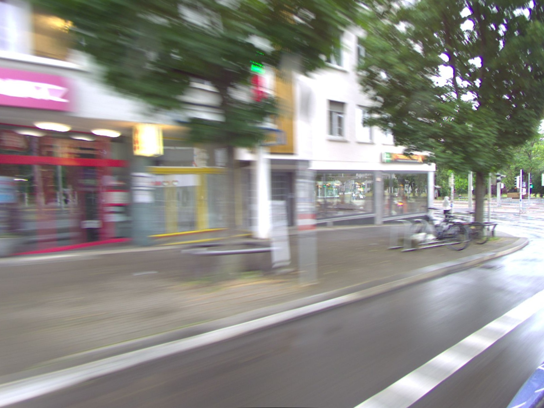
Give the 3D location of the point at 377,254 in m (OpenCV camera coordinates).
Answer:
(2.55, 1.18, 8.08)

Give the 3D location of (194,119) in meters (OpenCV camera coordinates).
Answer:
(-1.15, -1.21, 5.05)

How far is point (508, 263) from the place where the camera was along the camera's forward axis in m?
8.05

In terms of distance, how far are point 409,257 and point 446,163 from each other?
150 inches

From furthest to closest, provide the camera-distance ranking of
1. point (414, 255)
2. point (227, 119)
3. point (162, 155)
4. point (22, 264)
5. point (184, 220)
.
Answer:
point (162, 155)
point (184, 220)
point (414, 255)
point (22, 264)
point (227, 119)

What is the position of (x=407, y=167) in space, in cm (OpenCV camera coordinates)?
(742, -191, 1834)

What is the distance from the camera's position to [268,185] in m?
13.2

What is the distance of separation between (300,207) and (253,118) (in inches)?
370

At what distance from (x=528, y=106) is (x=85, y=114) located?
41.3 ft

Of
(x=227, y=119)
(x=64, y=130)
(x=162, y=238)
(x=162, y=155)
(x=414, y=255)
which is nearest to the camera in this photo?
(x=227, y=119)

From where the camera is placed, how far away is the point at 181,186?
11.4 m

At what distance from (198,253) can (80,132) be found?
534cm

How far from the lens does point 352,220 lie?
16072 millimetres

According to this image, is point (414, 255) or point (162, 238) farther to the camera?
point (162, 238)

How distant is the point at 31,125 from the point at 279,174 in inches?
361

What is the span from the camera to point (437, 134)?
10022 mm

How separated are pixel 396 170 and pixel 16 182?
1673cm

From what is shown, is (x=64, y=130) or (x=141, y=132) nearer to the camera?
(x=141, y=132)

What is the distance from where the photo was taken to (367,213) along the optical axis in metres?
16.6

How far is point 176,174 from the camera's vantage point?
1130 cm

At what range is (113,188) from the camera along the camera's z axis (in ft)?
34.8

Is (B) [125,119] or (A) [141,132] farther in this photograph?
(A) [141,132]

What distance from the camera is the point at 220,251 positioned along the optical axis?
827cm
